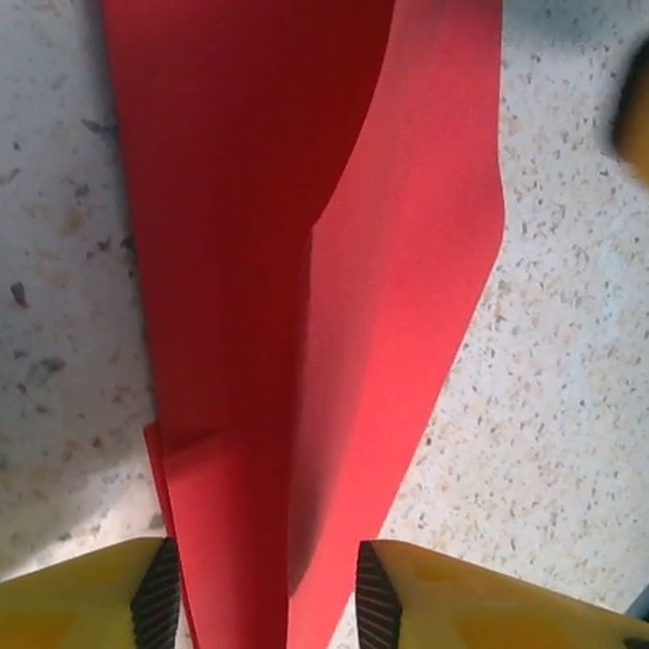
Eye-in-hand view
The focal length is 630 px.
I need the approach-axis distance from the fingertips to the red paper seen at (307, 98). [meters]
0.043 meters
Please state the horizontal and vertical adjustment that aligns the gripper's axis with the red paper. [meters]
right: 0.006 meters / up: 0.061 meters
